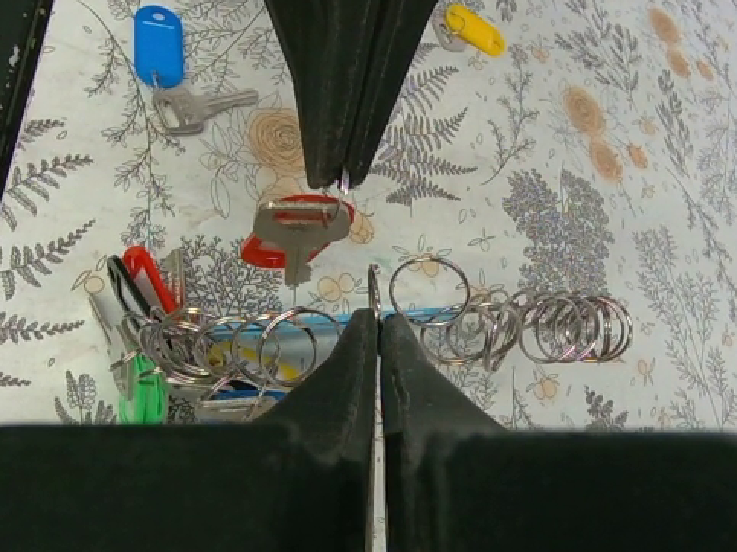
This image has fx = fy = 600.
1. How far apart, point to point, are point (122, 246) and point (450, 292) in inches? Return JSON.
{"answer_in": 6.3}
2. depth from camera for point (450, 292)
[inches] Return JSON.
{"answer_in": 12.4}
3. how much farther is point (608, 55) compared to point (327, 279)
[inches] Return JSON.
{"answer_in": 6.8}
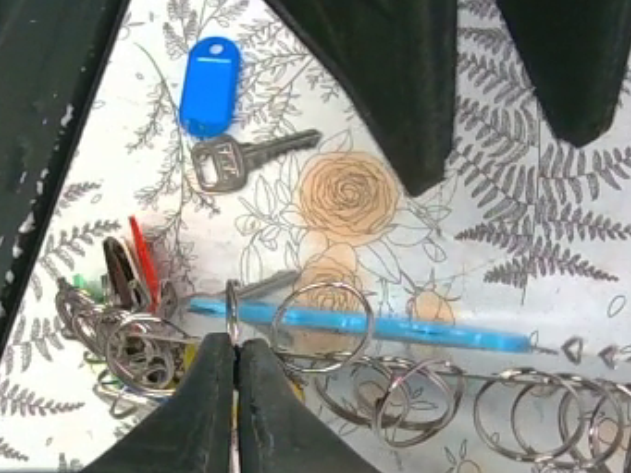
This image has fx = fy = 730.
4. How far apart, point to point, are point (309, 464) and point (13, 453) in inches? Return JSON.
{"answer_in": 8.2}
5. depth from camera for point (61, 350)
[inches] Return JSON.
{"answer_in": 10.4}
6. how much farther is point (628, 230) compared to point (408, 100)
[inches] Return JSON.
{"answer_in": 6.0}
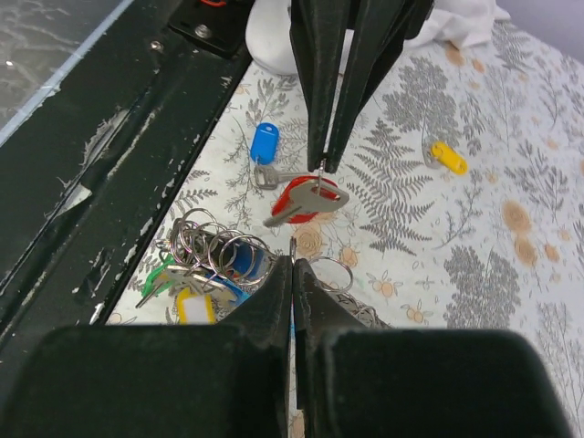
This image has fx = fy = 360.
7. How far apart, point to point, are point (206, 213) and point (570, 122) in inches? Return JSON.
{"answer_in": 21.0}
8. depth from camera for point (317, 191)
[inches] Return JSON.
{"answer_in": 5.8}
9. how much farther is point (570, 122) compared to point (464, 255)
[inches] Return JSON.
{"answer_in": 6.0}
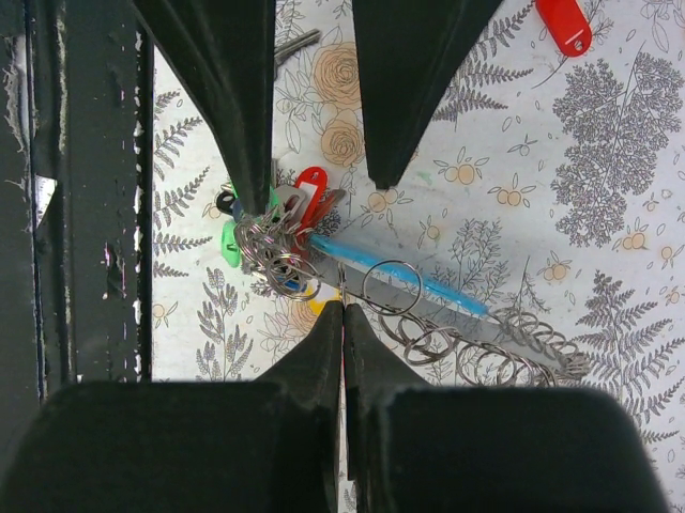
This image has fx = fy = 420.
10. How far apart, point to point, are point (86, 236) and point (660, 385) in inches? Return JSON.
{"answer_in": 16.0}
11. depth from camera for point (86, 236)
[inches] Return JSON.
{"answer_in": 10.0}
12. how much farther is point (607, 213) compared to point (250, 192)
[inches] Return JSON.
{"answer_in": 6.4}
